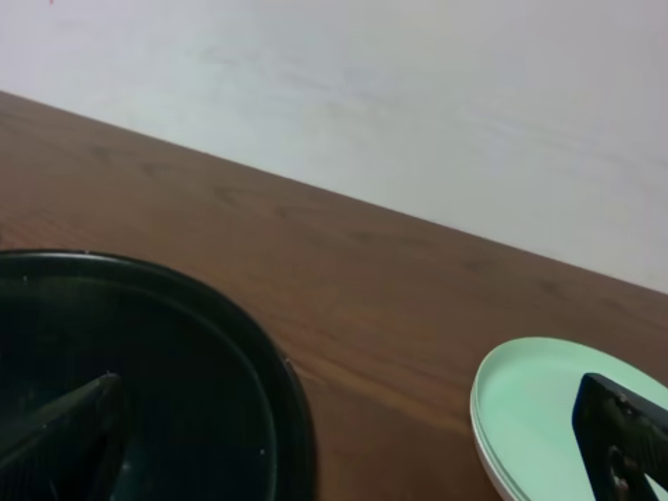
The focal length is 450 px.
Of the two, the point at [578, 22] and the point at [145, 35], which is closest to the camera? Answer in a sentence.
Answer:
Looking at the point at [578, 22] and the point at [145, 35], the camera sits closer to the point at [578, 22].
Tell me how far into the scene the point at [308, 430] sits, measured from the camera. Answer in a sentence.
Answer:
The depth at the point at [308, 430] is 29.1cm.
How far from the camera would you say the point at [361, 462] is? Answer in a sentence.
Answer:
The distance from the camera to the point at [361, 462] is 28.3cm.
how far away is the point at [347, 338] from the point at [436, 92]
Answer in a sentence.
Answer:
The 3D distance between the point at [436, 92] and the point at [347, 338] comes to 33.8cm.
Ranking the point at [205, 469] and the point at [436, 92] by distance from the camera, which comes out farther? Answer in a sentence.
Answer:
Between the point at [205, 469] and the point at [436, 92], the more distant from the lens is the point at [436, 92].
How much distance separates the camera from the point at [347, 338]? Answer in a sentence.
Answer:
The camera sees the point at [347, 338] at a depth of 38.3cm.
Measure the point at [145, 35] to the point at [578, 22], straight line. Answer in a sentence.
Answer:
distance from the point at [145, 35] to the point at [578, 22] is roughly 56.5cm
